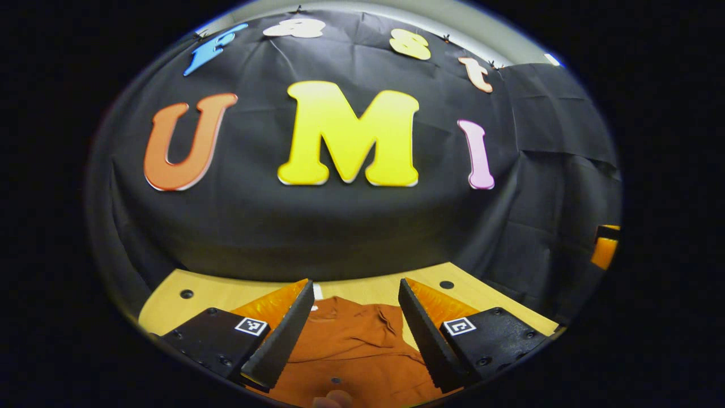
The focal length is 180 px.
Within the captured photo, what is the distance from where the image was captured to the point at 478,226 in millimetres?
660

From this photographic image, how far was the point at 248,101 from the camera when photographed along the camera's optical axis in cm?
32.2

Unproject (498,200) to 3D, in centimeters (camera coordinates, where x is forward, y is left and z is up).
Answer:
(67.1, -64.0, 4.2)

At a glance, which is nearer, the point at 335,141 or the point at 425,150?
the point at 335,141

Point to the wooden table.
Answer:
[170, 292]

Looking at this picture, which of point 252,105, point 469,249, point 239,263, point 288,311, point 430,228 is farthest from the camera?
point 469,249

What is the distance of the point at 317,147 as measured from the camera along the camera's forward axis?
1.284ft

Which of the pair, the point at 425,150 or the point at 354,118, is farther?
the point at 425,150

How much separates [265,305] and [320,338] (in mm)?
345

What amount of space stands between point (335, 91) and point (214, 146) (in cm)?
34.8

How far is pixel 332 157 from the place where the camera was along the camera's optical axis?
1.340ft

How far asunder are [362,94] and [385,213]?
37.5 cm

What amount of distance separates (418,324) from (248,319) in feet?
0.31

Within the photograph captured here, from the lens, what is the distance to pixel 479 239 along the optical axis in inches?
26.93

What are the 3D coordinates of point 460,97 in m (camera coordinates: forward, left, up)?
(0.497, -0.383, 0.489)

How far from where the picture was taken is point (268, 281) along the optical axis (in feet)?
1.59

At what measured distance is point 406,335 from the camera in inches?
13.08

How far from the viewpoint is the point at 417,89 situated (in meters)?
0.44
